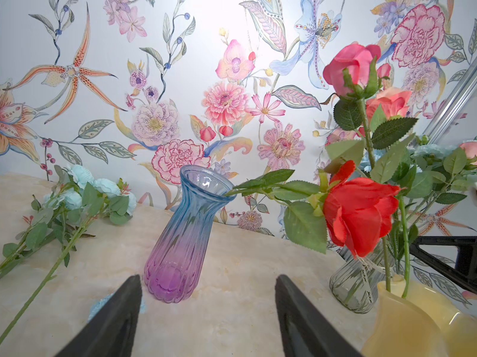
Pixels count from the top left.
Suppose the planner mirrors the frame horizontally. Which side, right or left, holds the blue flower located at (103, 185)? right
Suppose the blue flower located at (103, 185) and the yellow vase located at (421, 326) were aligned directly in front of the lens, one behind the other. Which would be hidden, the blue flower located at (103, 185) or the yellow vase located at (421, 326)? the blue flower
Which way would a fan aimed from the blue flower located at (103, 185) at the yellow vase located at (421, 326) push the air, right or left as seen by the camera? right
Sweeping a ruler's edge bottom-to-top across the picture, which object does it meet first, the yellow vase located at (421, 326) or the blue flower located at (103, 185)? the yellow vase
